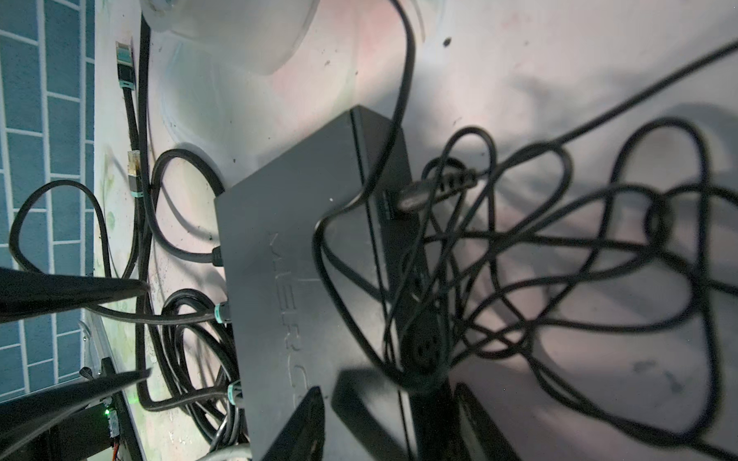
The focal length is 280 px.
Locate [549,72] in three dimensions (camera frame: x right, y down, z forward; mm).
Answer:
(48, -39, 73)

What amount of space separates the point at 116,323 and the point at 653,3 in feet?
2.013

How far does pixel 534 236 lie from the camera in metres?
0.073

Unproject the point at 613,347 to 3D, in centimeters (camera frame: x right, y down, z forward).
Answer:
(6.1, 2.8, 6.5)

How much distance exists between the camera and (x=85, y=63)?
1.561ft

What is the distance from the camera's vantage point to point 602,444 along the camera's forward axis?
0.067m

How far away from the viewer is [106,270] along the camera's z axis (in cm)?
43.0

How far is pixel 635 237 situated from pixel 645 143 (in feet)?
0.067

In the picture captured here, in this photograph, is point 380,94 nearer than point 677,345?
No

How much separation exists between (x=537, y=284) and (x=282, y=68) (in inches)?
5.84

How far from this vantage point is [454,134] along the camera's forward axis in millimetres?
88

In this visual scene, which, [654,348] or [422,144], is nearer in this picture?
[654,348]

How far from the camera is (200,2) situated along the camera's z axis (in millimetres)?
111

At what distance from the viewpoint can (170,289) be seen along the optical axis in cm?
27.7

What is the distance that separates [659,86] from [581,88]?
0.048 ft

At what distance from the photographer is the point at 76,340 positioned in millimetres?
640
